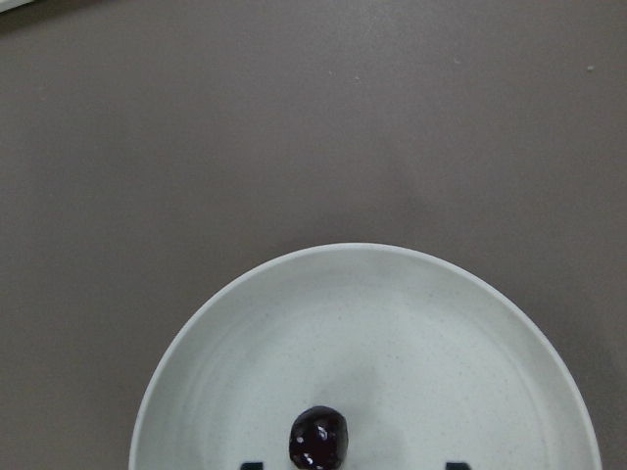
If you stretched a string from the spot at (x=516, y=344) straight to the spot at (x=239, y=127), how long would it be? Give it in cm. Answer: 17.4 cm
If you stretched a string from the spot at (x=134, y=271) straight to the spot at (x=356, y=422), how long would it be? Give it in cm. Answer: 13.7 cm
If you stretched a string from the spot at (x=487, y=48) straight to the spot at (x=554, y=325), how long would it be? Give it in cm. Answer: 14.6 cm
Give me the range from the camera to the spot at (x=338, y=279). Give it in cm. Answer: 21.9 cm
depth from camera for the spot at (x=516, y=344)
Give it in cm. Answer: 20.0 cm
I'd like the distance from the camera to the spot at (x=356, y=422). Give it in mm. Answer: 218 mm
